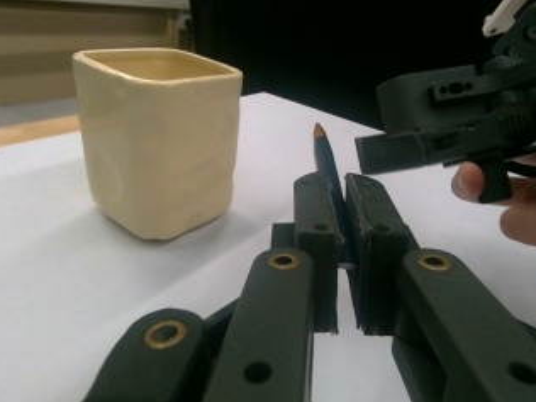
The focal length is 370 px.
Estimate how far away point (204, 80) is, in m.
0.22
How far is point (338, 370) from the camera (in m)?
0.19
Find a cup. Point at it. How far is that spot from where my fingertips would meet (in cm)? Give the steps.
Where the fingertips would meet: at (331, 208), depth ≈ 11.2 cm
Cup: at (158, 139), depth ≈ 21.1 cm
Forward = object depth − fingertip depth = 21.1 − 11.2 = 9.9 cm
Right of the fingertips ≈ -9.0 cm
Down from the fingertips ≈ -3.8 cm
Total distance = √(forward² + right² + down²) = √(9.9² + (-9.0)² + (-3.8)²) = 13.9 cm
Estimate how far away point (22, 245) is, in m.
0.23
